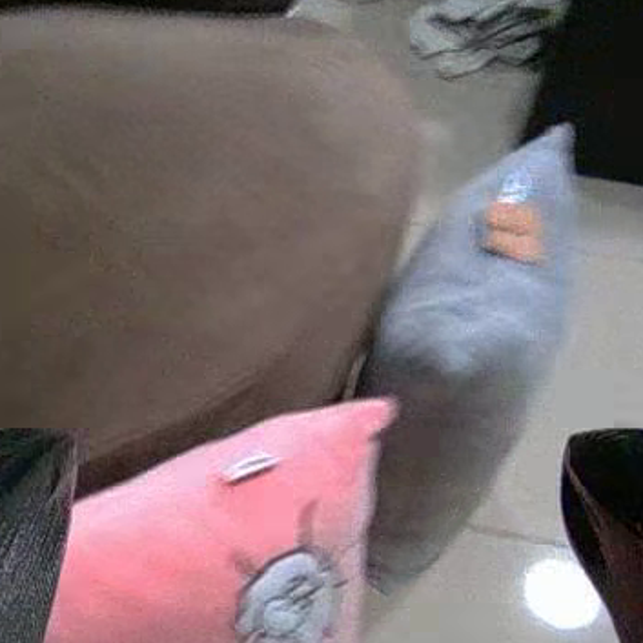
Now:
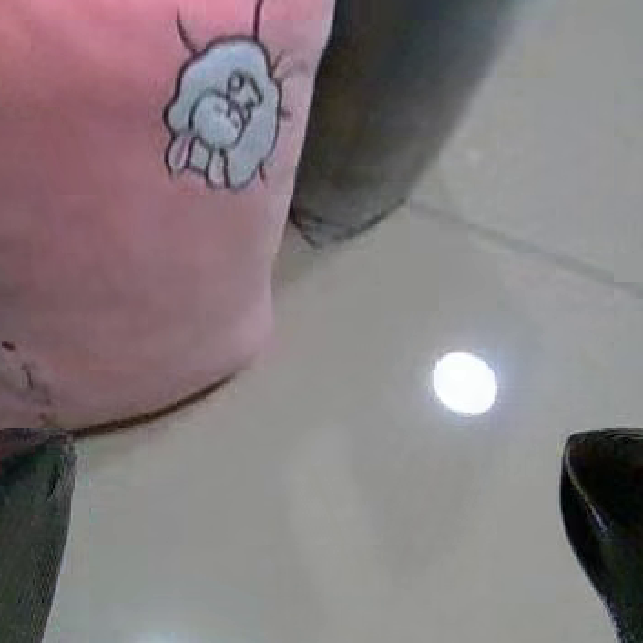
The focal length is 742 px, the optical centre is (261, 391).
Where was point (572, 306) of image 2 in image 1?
out of view
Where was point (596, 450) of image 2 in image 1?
on the gripper
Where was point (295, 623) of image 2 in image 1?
out of view
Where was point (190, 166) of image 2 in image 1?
out of view
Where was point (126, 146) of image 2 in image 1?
out of view
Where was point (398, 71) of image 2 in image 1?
[435, 467]
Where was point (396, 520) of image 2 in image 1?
out of view
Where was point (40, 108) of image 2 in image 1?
out of view
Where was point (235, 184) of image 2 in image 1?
out of view
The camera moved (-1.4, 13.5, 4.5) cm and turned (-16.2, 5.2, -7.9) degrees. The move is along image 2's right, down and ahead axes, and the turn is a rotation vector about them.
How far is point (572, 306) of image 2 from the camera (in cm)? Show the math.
In image 1: out of view, so can't triangulate
Depth by eye ≈ 78.7 cm
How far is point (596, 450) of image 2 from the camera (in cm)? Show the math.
In image 1: it moves with the camera, so can't triangulate
Depth by eye ≈ 9.5 cm
